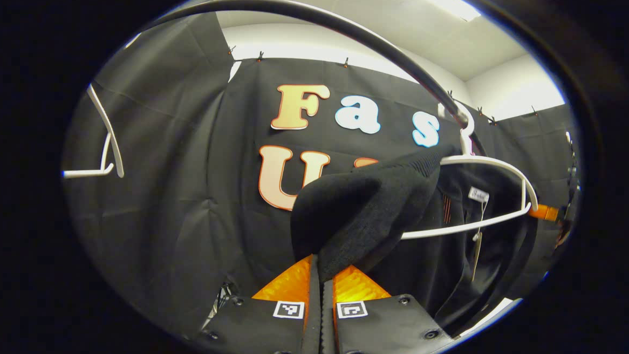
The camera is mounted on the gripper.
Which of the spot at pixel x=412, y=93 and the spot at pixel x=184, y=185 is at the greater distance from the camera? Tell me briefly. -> The spot at pixel x=412, y=93 sits farther back.
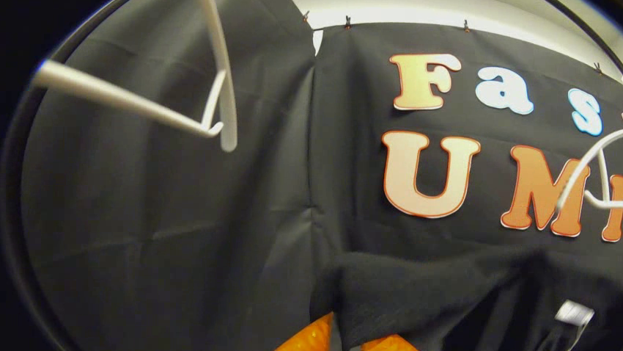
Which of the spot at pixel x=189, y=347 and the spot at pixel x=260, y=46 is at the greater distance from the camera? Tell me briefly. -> The spot at pixel x=260, y=46 sits farther back.
